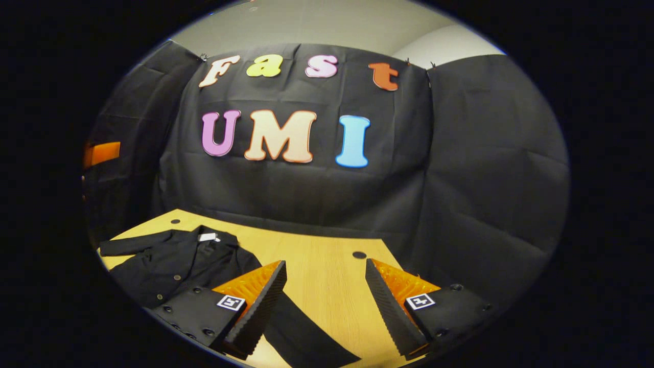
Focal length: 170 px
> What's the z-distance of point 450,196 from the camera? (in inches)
I'd estimate 26.6 inches.
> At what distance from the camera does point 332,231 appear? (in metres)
That's 0.939 metres.
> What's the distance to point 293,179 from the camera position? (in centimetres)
It's 87.6 centimetres away.
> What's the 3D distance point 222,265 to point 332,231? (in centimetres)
About 65.1 centimetres.
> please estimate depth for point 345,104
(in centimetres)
Somewhere near 79.4 centimetres.
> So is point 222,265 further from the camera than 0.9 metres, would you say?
No.
